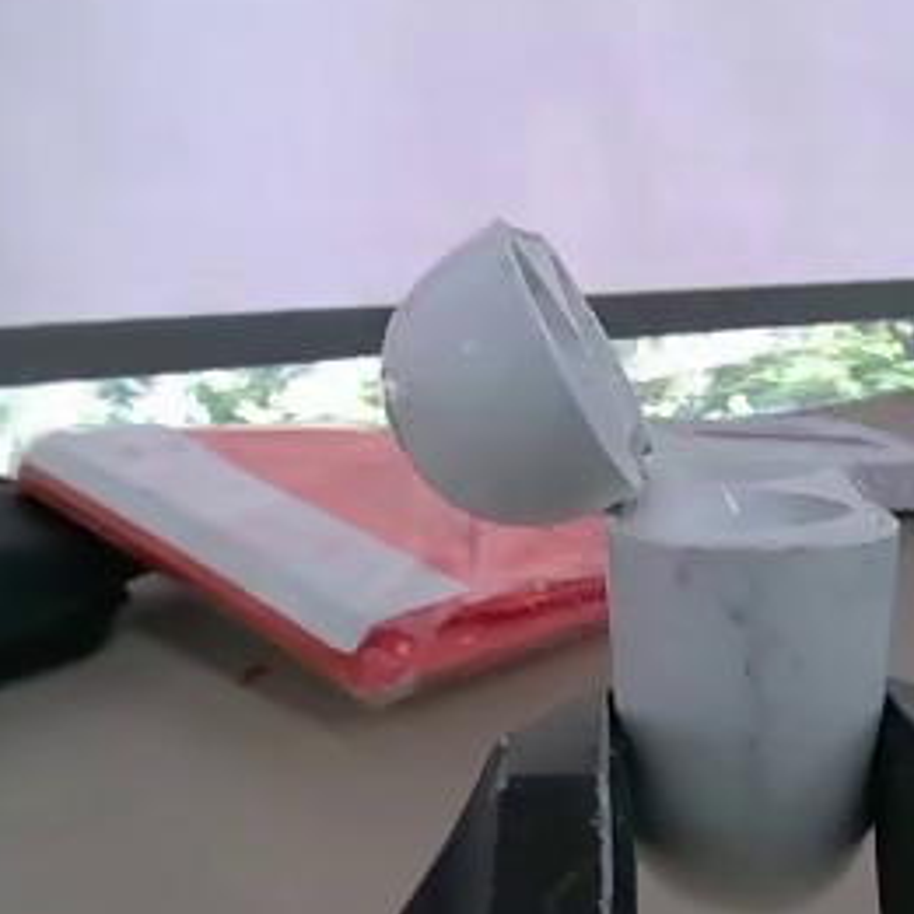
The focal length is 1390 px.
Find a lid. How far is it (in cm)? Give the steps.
Location: (506, 379)
Edges: (434, 268), (577, 517)
Apparent span = √((577 − 434)² + (517 − 268)²) = 287 px
Actual span ≈ 2.0 cm
Depth = focal length × actual span / apparent span = 1390 × 2.0 / 287 = 9.7 cm
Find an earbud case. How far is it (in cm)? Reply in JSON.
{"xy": [744, 653], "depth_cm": 8.9}
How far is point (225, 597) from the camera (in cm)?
40.9
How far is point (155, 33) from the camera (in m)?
0.647
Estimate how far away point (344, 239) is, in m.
0.724
